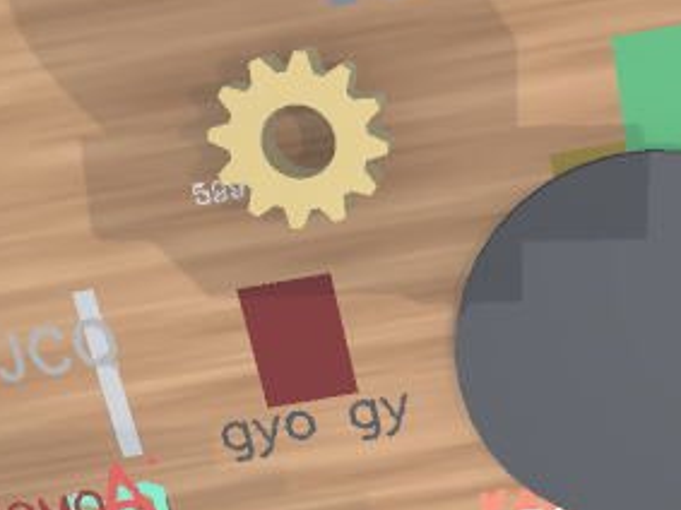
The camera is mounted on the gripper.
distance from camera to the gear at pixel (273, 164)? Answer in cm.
Roughly 23.7 centimetres from the viewpoint.
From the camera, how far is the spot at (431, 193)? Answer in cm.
24.6 centimetres or so.
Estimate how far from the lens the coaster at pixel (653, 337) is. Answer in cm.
Approximately 24.2 centimetres.
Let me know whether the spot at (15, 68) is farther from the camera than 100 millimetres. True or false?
True
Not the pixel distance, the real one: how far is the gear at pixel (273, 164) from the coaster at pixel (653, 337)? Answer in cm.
I'd say 10.1 centimetres.
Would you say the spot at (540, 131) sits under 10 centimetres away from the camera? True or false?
False
